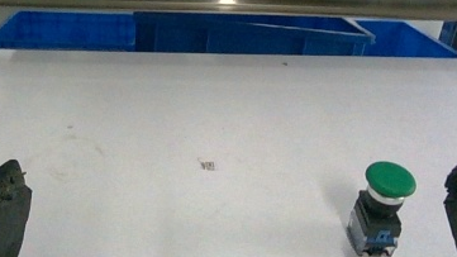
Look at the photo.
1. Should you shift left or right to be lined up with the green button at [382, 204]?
That's right.
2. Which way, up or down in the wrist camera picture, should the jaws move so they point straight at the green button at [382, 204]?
It's down.
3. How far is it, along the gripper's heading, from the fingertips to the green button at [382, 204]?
The green button at [382, 204]: 20 cm.
